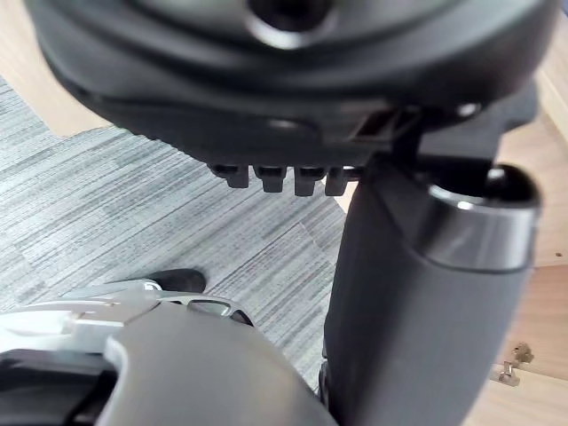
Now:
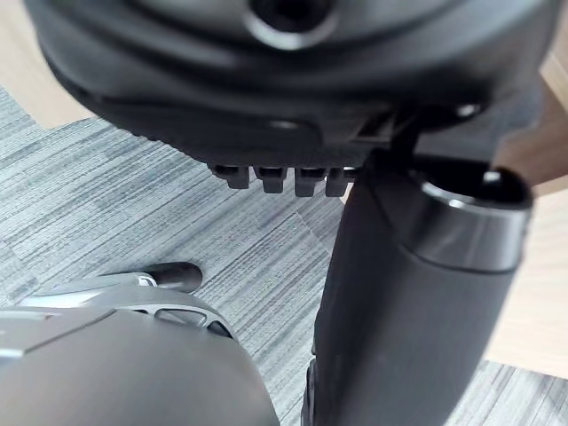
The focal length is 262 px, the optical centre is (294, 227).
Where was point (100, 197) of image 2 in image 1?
[109, 204]
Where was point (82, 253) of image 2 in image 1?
[90, 258]
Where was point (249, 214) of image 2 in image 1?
[254, 223]
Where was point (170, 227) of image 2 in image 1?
[177, 234]
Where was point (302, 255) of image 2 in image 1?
[304, 264]
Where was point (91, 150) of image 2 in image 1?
[102, 157]
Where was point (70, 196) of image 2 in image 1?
[80, 202]
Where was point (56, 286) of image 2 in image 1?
[64, 290]
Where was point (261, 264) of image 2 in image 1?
[264, 272]
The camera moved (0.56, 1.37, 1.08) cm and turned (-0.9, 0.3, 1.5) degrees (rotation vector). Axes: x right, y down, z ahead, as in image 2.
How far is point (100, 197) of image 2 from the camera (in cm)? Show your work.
Match in image 1: (109, 204)
Lens distortion: small
Without the rotation = (109, 204) rotated by (0.9, -0.3, -1.5) degrees = (106, 205)
Parallax in y = 205 − 197 = 8 px, too small to triangulate
Depth by eye ≈ 51.8 cm
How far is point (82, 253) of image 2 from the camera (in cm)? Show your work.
Match in image 1: (90, 258)
Lens distortion: small
Without the rotation = (90, 258) rotated by (0.9, -0.3, -1.5) degrees = (89, 259)
Parallax in x = 89 − 82 = 7 px, too small to triangulate
Depth by eye ≈ 49.5 cm
